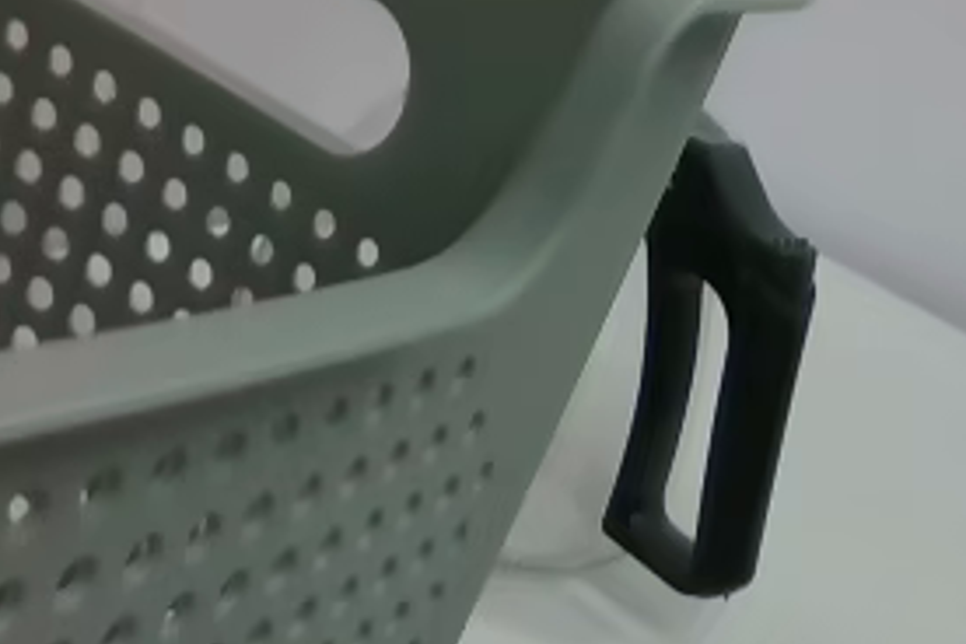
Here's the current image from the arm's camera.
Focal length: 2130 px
How long do you think the black handle is? (in meters)
0.107 m
depth of the black handle
(in meters)
0.496 m
